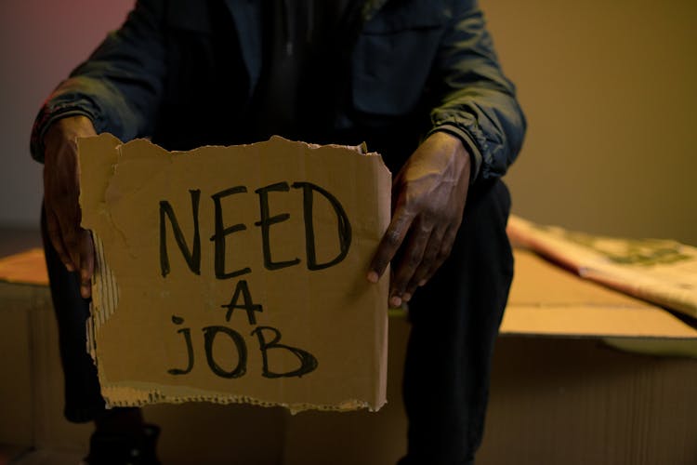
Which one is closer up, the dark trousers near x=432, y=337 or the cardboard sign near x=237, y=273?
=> The cardboard sign, by the look of it.
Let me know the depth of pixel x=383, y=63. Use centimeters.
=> It's roughly 128.4 centimeters from the lens.
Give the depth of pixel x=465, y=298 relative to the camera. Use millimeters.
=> Approximately 1166 millimeters.
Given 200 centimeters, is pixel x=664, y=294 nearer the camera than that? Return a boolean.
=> True
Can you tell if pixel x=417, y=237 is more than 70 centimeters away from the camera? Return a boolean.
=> True
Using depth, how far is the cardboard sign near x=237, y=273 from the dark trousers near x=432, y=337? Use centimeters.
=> The distance is about 27.7 centimeters.
